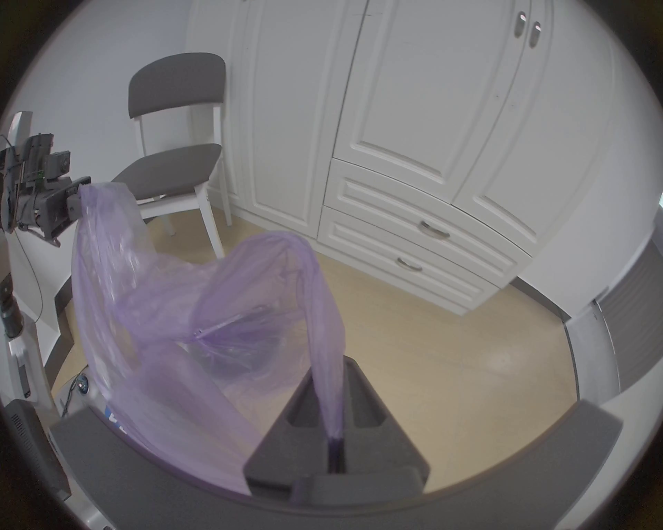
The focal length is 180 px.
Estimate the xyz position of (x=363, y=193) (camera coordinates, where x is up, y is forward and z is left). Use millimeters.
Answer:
(239, 564, -104)

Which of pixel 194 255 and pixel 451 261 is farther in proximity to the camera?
pixel 194 255

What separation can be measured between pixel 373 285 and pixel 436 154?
0.566 metres

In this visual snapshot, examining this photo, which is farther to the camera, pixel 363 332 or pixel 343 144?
pixel 363 332

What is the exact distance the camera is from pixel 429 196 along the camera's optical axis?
484 mm

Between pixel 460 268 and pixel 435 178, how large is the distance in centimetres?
35.9

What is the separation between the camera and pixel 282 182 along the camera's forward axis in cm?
65.4

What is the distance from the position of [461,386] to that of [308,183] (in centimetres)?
99.8

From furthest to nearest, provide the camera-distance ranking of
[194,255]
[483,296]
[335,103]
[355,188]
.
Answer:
1. [194,255]
2. [483,296]
3. [355,188]
4. [335,103]

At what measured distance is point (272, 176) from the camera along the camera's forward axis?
2.137 ft

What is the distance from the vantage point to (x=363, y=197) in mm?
573

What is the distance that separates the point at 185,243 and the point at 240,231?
289mm

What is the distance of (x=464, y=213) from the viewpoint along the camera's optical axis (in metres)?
0.467

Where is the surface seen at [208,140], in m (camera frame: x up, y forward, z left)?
(0.576, 0.615, 0.570)

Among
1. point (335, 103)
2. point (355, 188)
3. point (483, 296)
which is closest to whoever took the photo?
point (335, 103)

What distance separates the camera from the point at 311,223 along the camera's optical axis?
0.741 meters

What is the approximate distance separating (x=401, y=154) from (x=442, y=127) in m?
0.139

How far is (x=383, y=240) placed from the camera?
0.656m

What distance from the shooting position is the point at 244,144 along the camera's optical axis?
1.915 feet

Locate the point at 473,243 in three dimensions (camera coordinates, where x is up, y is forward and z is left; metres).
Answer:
(0.076, 0.509, -0.485)

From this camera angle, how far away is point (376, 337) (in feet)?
2.072

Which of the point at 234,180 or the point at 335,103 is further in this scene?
the point at 234,180

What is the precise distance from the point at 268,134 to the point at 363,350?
84.0 cm
